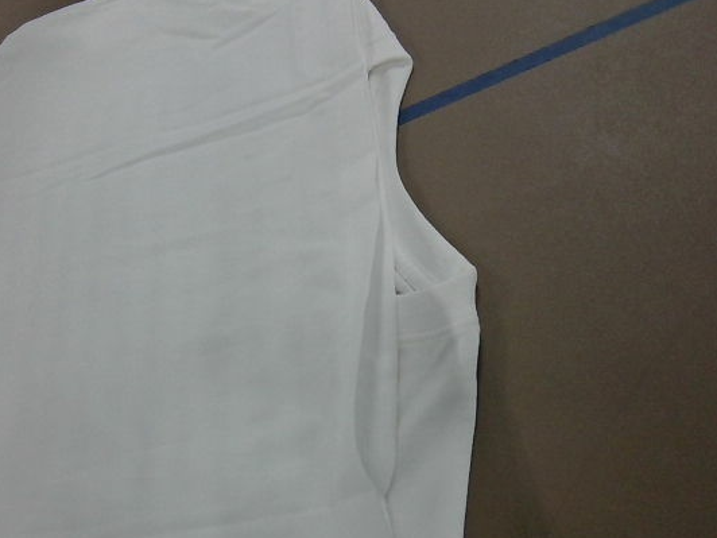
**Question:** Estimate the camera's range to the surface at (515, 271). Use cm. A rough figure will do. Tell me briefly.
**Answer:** The estimated depth of the surface at (515, 271) from the camera is 28 centimeters.

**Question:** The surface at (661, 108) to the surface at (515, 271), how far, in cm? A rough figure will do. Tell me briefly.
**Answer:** Measured in 3D, the distance from the surface at (661, 108) to the surface at (515, 271) is 10 centimeters.

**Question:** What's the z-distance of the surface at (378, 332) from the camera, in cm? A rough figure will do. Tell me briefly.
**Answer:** The surface at (378, 332) is at a depth of 29 centimeters.

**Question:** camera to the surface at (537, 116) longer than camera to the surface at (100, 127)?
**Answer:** No.

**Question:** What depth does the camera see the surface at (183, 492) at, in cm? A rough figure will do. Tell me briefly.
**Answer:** In this image, the depth of the surface at (183, 492) is roughly 30 centimeters.

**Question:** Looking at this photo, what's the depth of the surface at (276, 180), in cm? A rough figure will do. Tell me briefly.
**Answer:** The surface at (276, 180) lies at roughly 36 centimeters from the camera.

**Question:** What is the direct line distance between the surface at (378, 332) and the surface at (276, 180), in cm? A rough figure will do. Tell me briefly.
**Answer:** A string stretched from the surface at (378, 332) to the surface at (276, 180) would measure 12 centimeters.

